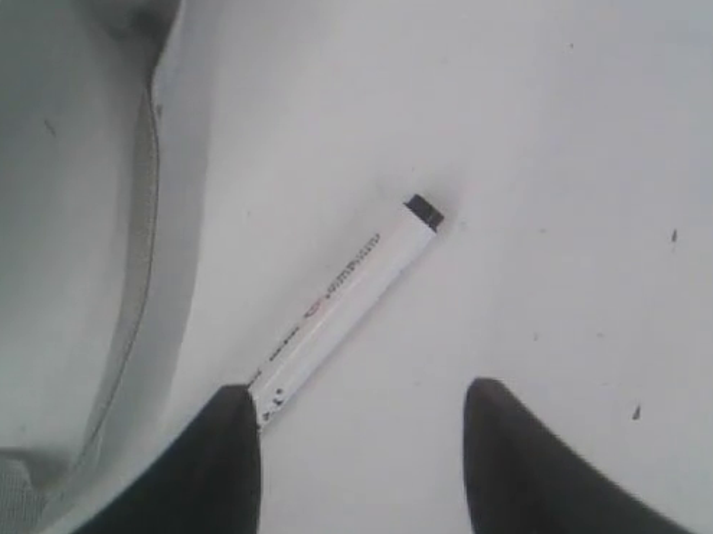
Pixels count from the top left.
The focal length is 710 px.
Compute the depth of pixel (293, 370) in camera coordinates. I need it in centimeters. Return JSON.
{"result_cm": 22}

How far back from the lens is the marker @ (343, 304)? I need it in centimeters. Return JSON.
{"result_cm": 21}

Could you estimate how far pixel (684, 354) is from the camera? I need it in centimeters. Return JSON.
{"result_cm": 23}

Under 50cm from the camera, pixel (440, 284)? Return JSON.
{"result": true}

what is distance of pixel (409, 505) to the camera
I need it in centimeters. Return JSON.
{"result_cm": 23}

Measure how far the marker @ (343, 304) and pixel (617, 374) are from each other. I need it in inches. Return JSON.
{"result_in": 4}

